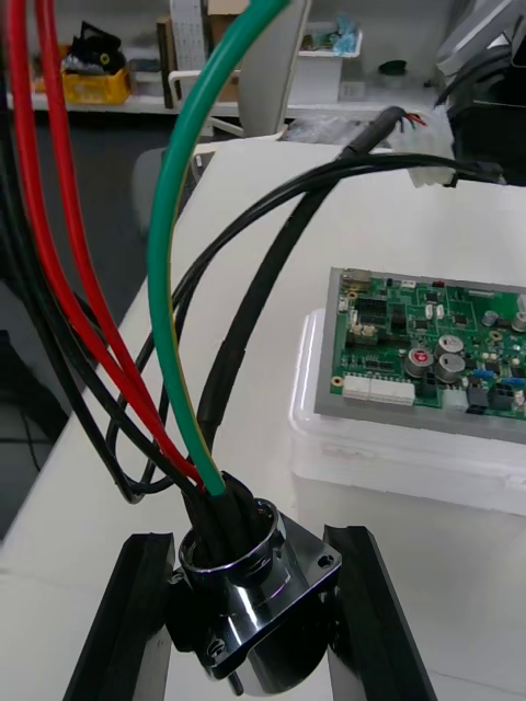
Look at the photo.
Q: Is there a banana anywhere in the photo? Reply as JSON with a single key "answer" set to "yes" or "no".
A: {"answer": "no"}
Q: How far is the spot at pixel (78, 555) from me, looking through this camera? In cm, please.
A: 39.4cm
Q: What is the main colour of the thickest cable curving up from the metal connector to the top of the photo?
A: It is mainly green.
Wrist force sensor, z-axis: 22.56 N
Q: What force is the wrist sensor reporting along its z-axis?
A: The wrist sensor reports 22.56 N along its z-axis.
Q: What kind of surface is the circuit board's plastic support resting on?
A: It is resting on a white tabletop.
